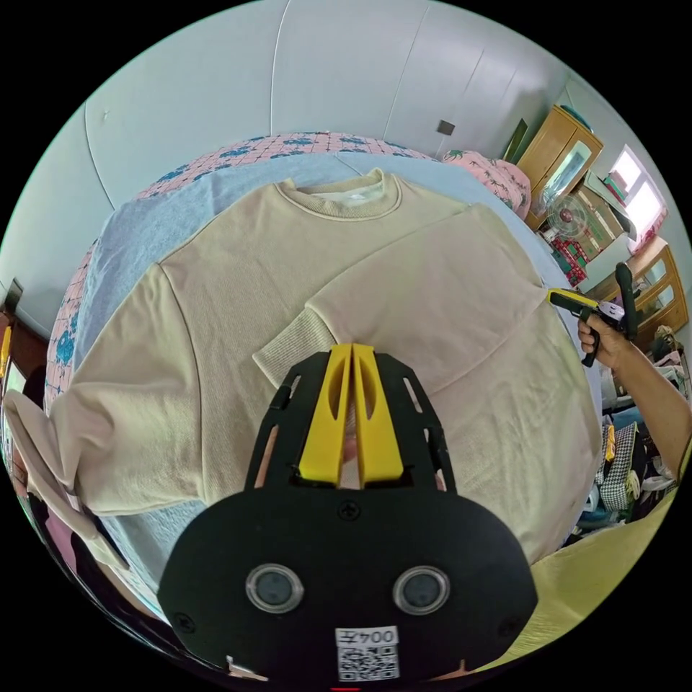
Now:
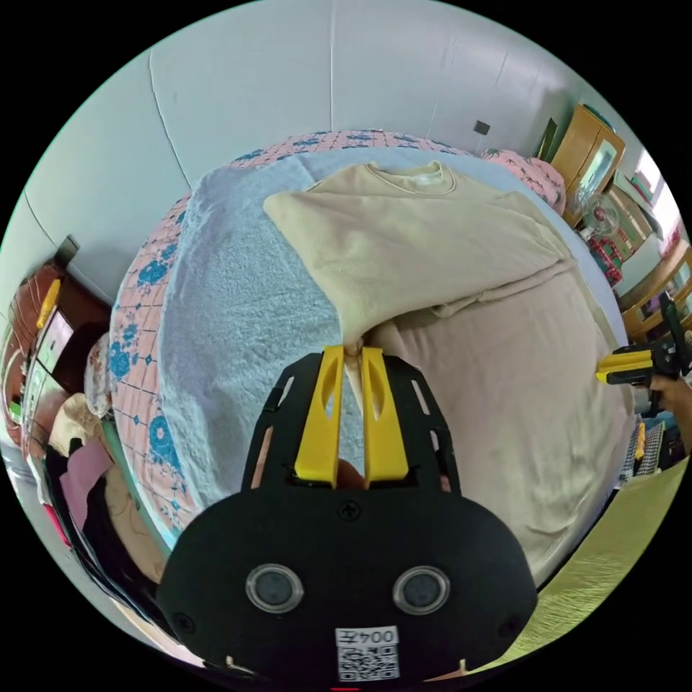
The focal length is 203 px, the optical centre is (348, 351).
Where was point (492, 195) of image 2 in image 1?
[449, 210]
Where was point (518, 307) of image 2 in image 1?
[470, 390]
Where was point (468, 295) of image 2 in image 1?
hidden
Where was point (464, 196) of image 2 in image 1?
[411, 215]
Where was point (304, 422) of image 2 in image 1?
on the gripper
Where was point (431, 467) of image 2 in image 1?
on the gripper
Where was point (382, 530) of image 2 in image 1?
on the gripper
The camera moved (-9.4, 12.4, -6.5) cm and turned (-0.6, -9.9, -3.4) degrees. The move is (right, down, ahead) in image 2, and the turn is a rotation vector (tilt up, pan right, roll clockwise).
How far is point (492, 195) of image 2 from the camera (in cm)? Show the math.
Same point in image 1: (449, 210)
Lens distortion: too large to triangulate
Estimated depth ≈ 37.1 cm
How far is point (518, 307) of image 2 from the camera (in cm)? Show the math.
Same point in image 1: (470, 390)
Lens distortion: too large to triangulate
Estimated depth ≈ 25.4 cm
